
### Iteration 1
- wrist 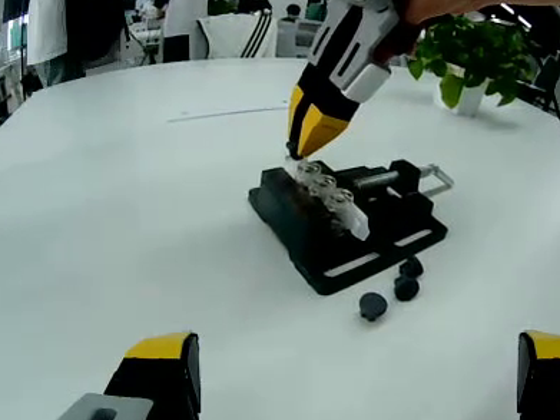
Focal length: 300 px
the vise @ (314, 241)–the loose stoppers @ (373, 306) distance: 6.2 cm.
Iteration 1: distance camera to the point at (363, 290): 21.3 cm.

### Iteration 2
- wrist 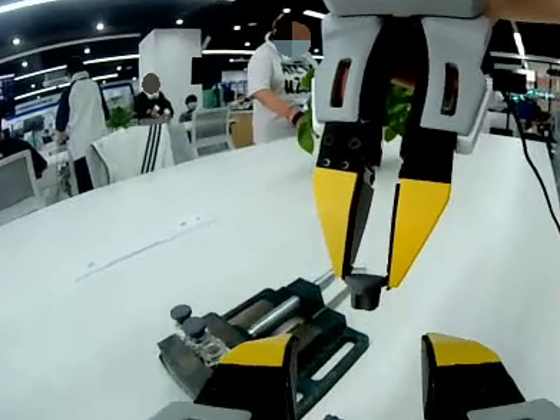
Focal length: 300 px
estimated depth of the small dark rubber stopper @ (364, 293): 12.2 cm.
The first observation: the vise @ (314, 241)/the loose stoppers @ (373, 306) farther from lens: The vise.
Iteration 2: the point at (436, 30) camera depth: 10.5 cm.
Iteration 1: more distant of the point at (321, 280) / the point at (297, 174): The point at (297, 174).
